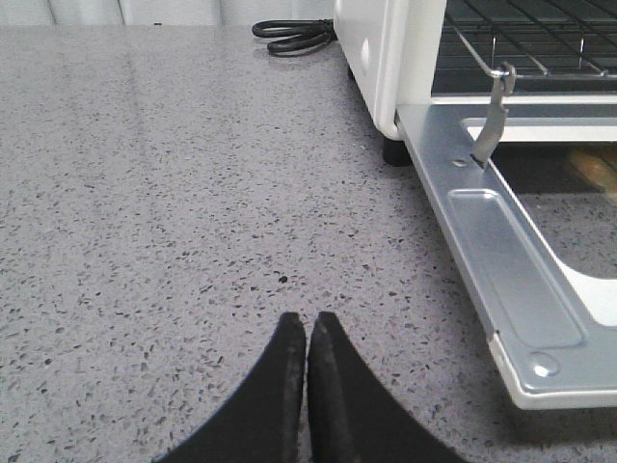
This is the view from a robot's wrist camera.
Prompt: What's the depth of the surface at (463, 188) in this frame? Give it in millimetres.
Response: About 186 mm

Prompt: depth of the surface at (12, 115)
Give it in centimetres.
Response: About 33.3 cm

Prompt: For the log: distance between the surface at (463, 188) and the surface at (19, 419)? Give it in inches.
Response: About 6.7 in

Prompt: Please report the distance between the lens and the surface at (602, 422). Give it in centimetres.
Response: About 14.8 cm

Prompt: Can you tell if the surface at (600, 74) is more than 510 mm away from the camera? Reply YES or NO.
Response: NO

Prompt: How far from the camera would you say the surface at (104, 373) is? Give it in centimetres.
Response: About 16.2 cm

